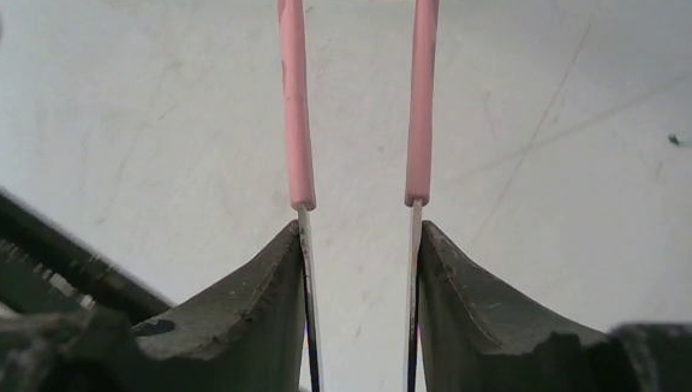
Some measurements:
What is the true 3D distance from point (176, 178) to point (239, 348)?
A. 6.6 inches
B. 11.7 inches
B
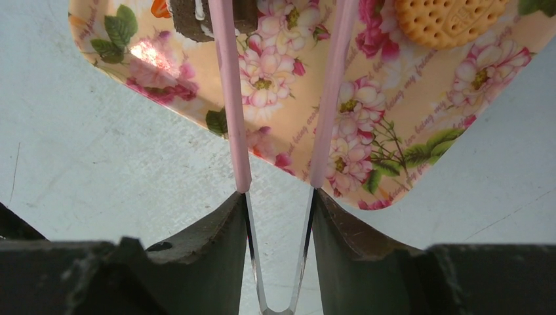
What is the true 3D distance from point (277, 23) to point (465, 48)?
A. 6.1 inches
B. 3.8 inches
B
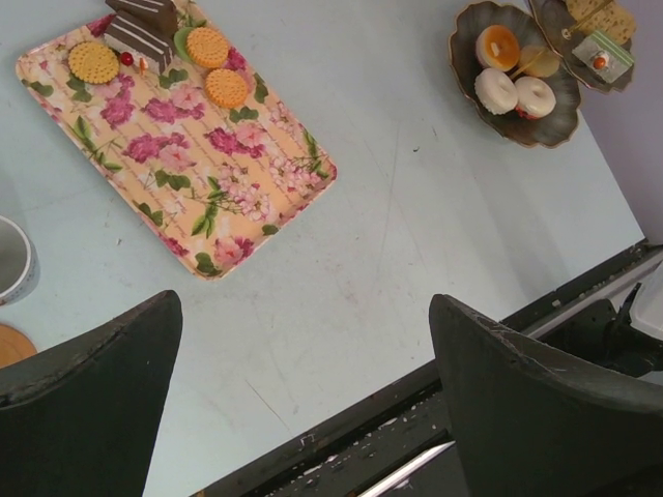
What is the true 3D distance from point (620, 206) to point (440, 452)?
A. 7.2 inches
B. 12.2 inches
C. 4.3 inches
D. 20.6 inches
D
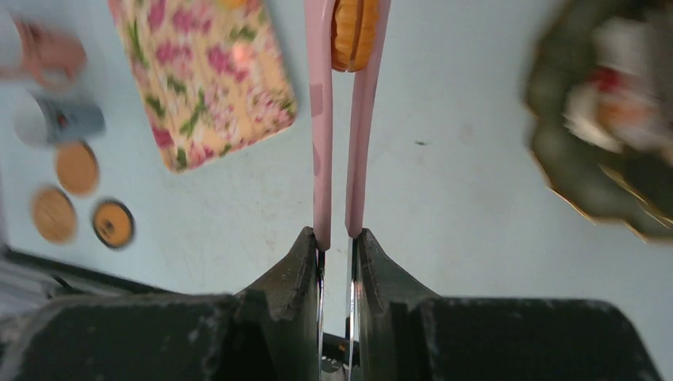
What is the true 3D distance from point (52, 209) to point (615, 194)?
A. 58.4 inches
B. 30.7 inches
B
